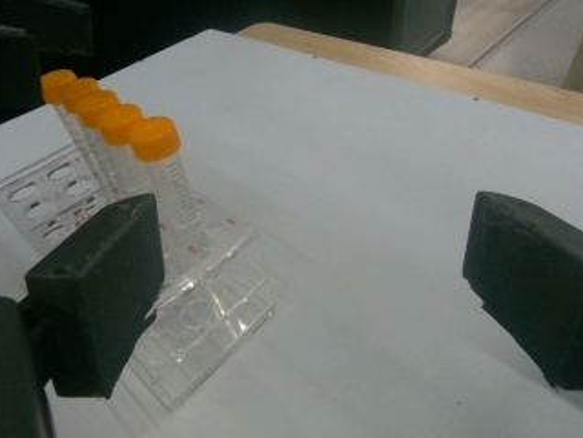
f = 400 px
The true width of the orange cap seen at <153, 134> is 2 centimeters.
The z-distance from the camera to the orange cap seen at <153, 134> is 17 centimeters.
